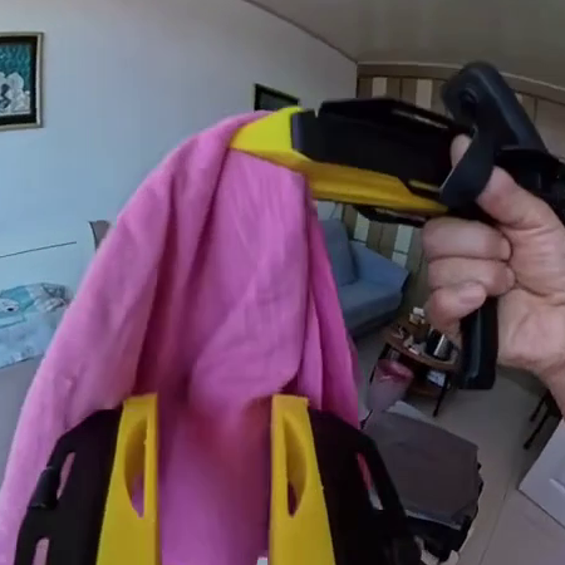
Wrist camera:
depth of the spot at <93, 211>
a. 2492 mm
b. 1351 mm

a.

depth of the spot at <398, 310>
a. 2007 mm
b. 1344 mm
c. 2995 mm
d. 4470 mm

d.

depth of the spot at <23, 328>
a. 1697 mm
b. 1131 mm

a.

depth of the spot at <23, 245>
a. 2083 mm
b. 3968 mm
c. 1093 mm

a.

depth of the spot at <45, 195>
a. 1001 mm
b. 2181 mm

b.

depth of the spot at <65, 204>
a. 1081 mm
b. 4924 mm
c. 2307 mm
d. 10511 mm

c.

